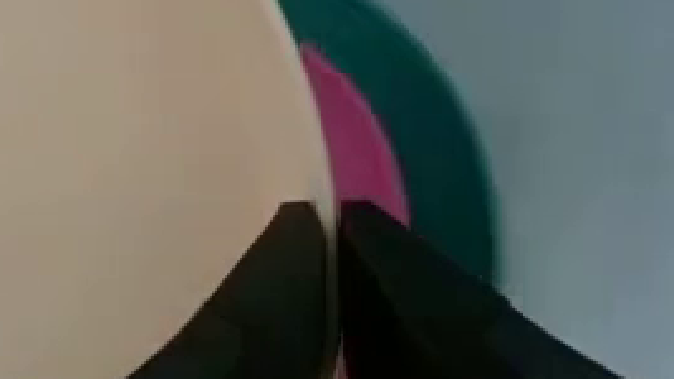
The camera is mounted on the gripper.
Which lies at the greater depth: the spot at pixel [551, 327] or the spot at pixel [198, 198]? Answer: the spot at pixel [551, 327]
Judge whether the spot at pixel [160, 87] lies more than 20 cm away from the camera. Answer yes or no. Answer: no
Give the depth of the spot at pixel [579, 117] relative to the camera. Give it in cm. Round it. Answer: 29 cm
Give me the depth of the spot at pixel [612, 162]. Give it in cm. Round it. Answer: 28 cm
